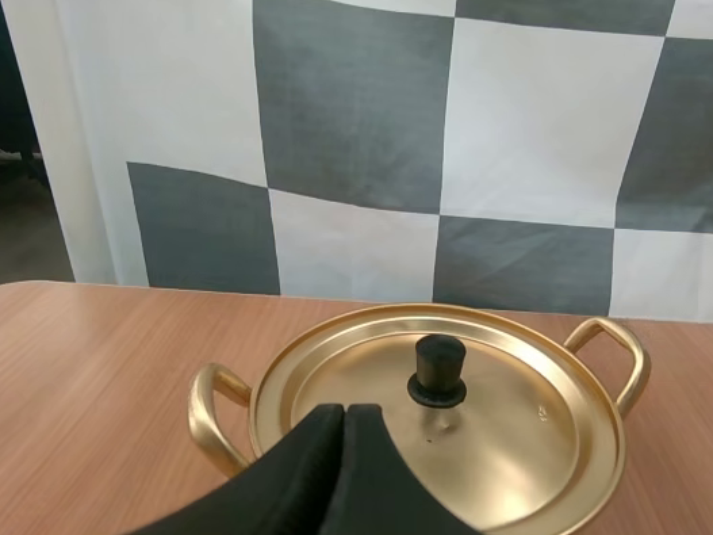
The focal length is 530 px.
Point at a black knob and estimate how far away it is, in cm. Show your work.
Position in the image: (439, 388)
Endpoints: (437, 335), (437, 407)
Size in pixels = 407 - 335 = 72 px
Physical size ≈ 3.3 cm
Depth = focal length · physical size / size in pixels = 530 · 3.3 / 72 = 24.3 cm
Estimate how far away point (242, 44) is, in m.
0.414
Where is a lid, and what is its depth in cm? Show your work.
Position in the image: (498, 419)
Endpoints: (286, 350), (619, 475)
Size in pixels = √((619 - 286)² + (475 - 350)²) = 356 px
Physical size ≈ 16.8 cm
Depth = focal length · physical size / size in pixels = 530 · 16.8 / 356 = 25.0 cm
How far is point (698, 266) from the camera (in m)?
0.465
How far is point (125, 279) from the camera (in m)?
0.567
